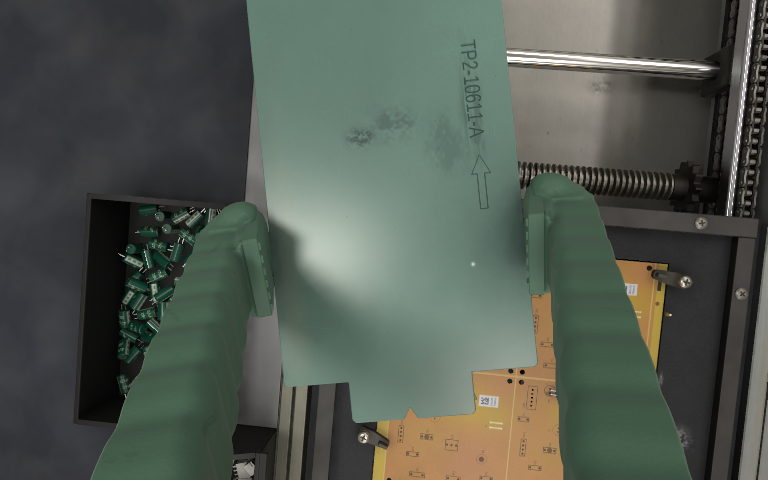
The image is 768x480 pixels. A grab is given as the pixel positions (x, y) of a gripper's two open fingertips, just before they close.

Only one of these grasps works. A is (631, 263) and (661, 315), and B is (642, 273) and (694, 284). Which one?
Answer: B

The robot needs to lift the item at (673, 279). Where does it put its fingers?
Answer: [[664, 303], [672, 253]]

